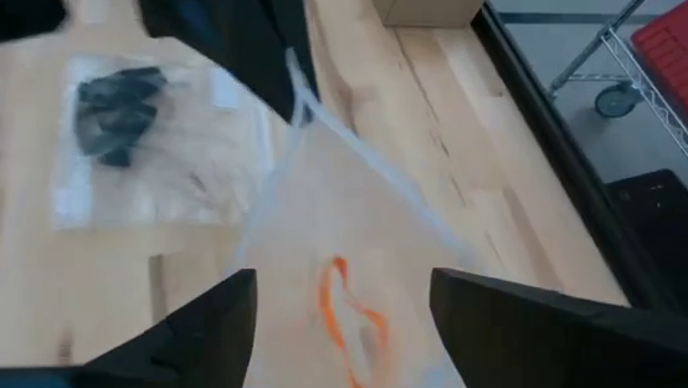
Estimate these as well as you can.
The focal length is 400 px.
What is the distance that the fingertips are from the bag located at x=345, y=243 (centimetres)? Just the number.

19.3

